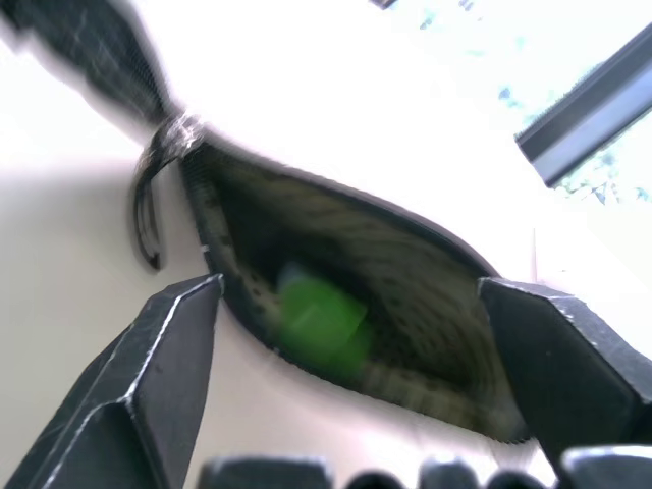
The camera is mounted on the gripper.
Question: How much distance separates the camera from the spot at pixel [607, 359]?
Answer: 6.1 cm.

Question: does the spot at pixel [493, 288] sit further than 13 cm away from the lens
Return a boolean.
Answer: False

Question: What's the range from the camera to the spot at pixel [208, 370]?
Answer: 9.1 cm.

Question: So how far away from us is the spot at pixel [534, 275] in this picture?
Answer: 39.9 cm.

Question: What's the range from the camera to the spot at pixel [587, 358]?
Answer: 6.4 cm.

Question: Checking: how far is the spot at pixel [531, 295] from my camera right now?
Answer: 8.0 cm.

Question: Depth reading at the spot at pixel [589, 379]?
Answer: 6.4 cm.

